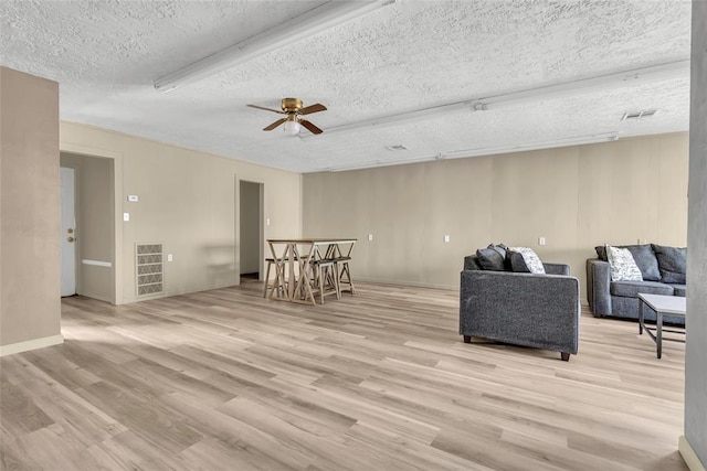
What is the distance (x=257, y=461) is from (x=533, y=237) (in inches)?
203

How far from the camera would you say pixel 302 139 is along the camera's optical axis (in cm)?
478

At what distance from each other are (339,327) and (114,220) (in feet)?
11.3

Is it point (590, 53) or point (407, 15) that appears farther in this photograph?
point (590, 53)

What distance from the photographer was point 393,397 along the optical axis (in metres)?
2.06

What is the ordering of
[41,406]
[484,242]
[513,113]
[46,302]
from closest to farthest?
1. [41,406]
2. [46,302]
3. [513,113]
4. [484,242]

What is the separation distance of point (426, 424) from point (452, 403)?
0.29 meters

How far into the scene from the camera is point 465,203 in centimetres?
589

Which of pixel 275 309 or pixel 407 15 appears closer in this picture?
pixel 407 15

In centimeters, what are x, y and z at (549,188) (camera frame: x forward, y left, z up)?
(520, -307, 74)

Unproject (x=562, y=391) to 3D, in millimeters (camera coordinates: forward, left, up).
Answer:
(2164, -1364, -1015)

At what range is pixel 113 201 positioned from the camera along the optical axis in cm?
450

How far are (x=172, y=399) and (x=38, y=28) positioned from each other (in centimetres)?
252

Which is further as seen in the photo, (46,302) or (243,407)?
(46,302)

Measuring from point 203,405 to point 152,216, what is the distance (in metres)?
3.87

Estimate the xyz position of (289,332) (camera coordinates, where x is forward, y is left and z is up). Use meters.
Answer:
(3.39, 0.65, -0.99)

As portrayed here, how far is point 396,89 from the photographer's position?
3.08m

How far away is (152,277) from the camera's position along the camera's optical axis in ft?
16.3

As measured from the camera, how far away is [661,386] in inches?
87.6

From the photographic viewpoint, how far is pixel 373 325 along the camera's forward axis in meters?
3.67

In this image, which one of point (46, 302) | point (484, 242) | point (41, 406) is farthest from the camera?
point (484, 242)

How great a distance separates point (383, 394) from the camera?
2105 mm

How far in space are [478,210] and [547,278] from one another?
320 centimetres
